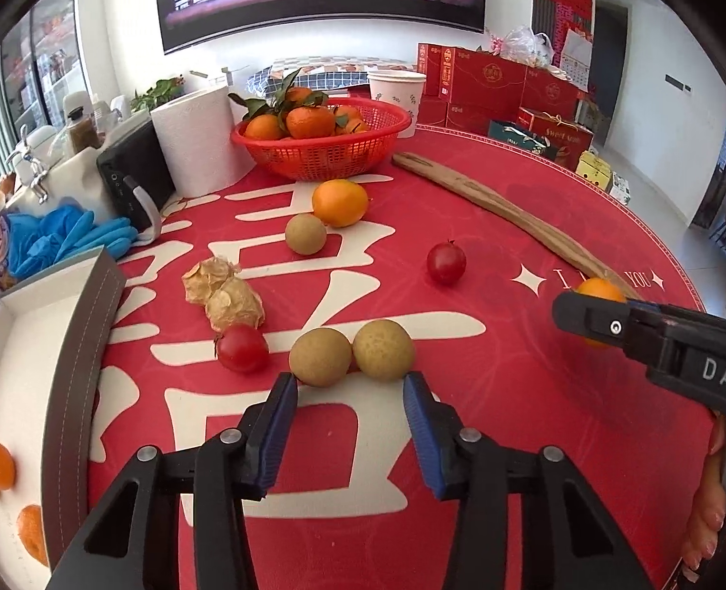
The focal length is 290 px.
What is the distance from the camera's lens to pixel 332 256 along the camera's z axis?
180 mm

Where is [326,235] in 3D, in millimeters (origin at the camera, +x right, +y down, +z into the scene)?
(-22, -37, 177)

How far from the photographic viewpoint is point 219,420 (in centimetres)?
11.2

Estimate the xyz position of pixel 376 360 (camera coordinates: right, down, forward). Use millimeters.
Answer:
(5, 27, 116)

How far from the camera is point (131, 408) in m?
0.110

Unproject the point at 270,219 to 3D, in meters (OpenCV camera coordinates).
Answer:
(-0.069, -0.058, 0.208)

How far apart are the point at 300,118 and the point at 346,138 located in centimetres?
4.8

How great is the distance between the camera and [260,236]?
0.195 metres

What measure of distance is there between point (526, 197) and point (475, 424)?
0.753 feet

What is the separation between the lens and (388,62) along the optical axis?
120.0cm

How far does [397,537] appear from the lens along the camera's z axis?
83 millimetres

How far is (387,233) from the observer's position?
0.641 feet

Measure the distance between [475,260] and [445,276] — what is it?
0.130 feet

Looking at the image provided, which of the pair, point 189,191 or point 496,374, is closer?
point 496,374

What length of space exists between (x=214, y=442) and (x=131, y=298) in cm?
15.7

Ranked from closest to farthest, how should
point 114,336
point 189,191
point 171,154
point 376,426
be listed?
point 376,426
point 114,336
point 171,154
point 189,191

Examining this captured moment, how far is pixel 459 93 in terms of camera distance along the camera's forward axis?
1.030 meters

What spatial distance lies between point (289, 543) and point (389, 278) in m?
0.145

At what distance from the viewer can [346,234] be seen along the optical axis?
0.638 ft

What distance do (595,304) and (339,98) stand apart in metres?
0.331

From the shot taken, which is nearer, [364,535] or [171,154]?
[364,535]

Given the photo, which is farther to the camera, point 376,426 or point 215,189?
point 215,189

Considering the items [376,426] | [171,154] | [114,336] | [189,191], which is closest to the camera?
[376,426]
